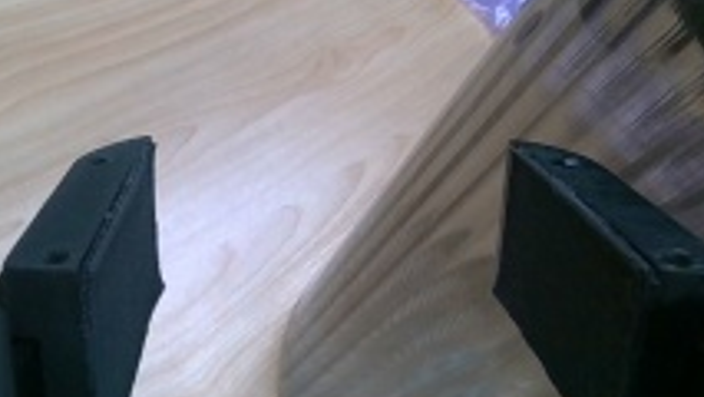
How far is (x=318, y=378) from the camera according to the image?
10.66 inches

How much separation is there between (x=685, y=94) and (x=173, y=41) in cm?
30.8

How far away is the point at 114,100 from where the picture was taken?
0.345m

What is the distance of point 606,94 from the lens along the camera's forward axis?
13.1 centimetres

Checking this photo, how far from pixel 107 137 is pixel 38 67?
5.1 centimetres

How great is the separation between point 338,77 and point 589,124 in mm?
286

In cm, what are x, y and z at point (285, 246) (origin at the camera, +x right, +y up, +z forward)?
(-3.3, -2.3, 34.7)

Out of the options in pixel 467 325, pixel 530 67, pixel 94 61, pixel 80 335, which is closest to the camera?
pixel 80 335

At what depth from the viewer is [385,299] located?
8.61 inches

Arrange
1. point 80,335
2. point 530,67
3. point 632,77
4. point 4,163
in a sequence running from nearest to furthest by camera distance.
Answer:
point 80,335 < point 632,77 < point 530,67 < point 4,163

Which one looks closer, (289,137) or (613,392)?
(613,392)

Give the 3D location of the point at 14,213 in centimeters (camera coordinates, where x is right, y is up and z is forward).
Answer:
(-14.7, -0.7, 30.0)

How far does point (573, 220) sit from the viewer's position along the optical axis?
0.287 ft

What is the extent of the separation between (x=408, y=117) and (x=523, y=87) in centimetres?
26.7

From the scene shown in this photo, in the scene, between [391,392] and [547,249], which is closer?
[547,249]

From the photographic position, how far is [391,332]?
0.218 m

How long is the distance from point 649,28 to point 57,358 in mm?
102

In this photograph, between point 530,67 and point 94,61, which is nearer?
point 530,67

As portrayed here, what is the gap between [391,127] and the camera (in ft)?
1.345

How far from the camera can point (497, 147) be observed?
16.1 cm

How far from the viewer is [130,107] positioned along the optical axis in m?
0.347

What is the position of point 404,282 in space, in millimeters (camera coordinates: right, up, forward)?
(14, -23, 207)

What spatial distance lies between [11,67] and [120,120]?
59 millimetres
